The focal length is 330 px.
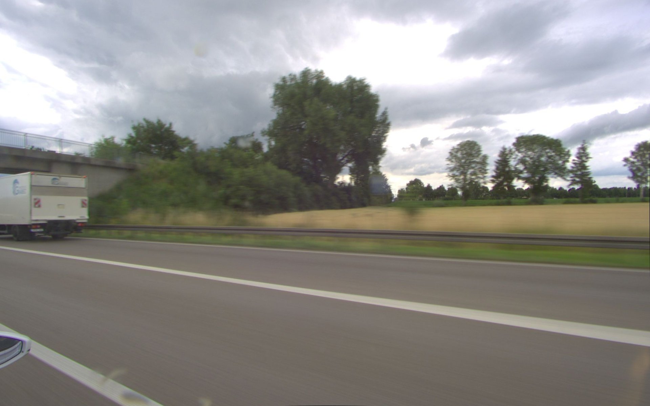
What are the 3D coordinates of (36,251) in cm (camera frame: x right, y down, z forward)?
(-1086, 153, 1249)

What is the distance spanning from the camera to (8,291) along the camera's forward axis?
623cm

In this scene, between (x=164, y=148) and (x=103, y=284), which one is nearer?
(x=103, y=284)

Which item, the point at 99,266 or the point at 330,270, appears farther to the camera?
the point at 99,266

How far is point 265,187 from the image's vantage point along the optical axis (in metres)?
36.1

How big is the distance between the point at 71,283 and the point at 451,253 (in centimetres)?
1008

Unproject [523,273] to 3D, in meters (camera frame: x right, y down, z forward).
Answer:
(4.67, 1.46, 7.81)

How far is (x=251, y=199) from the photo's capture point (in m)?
34.0

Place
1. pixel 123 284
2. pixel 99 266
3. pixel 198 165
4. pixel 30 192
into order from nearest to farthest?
pixel 123 284
pixel 99 266
pixel 30 192
pixel 198 165

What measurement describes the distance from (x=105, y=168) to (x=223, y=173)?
11424mm

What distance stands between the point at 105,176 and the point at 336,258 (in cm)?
3191

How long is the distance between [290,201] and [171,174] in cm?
1331

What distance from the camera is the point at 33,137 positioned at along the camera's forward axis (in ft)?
88.1

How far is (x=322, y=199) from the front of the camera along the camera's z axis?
5560cm

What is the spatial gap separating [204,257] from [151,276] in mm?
2963

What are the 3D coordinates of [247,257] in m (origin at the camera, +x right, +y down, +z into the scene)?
(-2.45, 1.48, 10.48)

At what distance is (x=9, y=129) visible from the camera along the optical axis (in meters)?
25.3

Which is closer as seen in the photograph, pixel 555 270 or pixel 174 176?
pixel 555 270

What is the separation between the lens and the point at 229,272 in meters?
8.12

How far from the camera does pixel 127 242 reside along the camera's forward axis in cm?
1587

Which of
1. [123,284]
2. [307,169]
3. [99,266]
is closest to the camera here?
[123,284]

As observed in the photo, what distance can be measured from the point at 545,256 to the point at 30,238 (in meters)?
23.4

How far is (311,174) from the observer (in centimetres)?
6376
